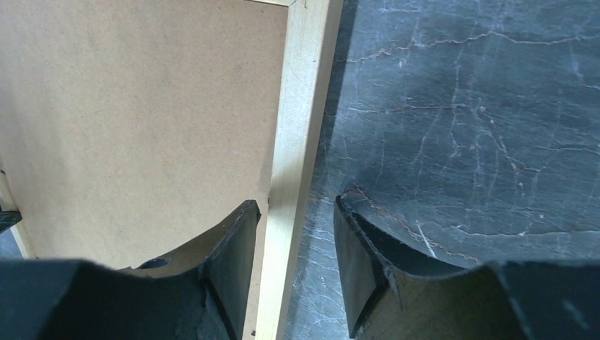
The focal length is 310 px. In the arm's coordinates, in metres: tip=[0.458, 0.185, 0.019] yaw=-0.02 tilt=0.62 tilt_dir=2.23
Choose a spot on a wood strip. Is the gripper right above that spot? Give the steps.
Wood strip: pixel (313, 58)
Going straight down, the gripper lands at: (297, 203)
Offset right in the image ≈ 0.008 m
Offset up in the image ≈ 0.068 m
Image right, in the arm's axes = (cos(yaw), sin(yaw)) = (cos(-0.02), sin(-0.02)) = (1.000, -0.020)
Image up, in the arm's axes = (-sin(yaw), cos(yaw)) = (0.020, 1.000)
Move = offset right × image right + offset up × image up = 0.008 × (1.000, -0.020) + 0.068 × (0.020, 1.000) = (0.009, 0.068) m
Goal = tip + move = (0.458, 0.185) + (0.009, 0.068) = (0.467, 0.253) m
Distance to move = √(0.009² + 0.068²) = 0.069 m
Lined up (within 0.02 m)? 0.069 ≥ 0.02, so no
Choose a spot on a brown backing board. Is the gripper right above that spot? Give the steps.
Brown backing board: pixel (140, 79)
Going straight down, the gripper lands at: (297, 203)
Offset right in the image ≈ -0.096 m
Offset up in the image ≈ 0.054 m
Image right, in the arm's axes = (cos(yaw), sin(yaw)) = (cos(-0.02), sin(-0.02)) = (1.000, -0.020)
Image up, in the arm's axes = (-sin(yaw), cos(yaw)) = (0.020, 1.000)
Move = offset right × image right + offset up × image up = -0.096 × (1.000, -0.020) + 0.054 × (0.020, 1.000) = (-0.095, 0.056) m
Goal = tip + move = (0.458, 0.185) + (-0.095, 0.056) = (0.363, 0.241) m
Distance to move = √((-0.095)² + 0.056²) = 0.110 m
Lined up (within 0.02 m)? 0.110 ≥ 0.02, so no
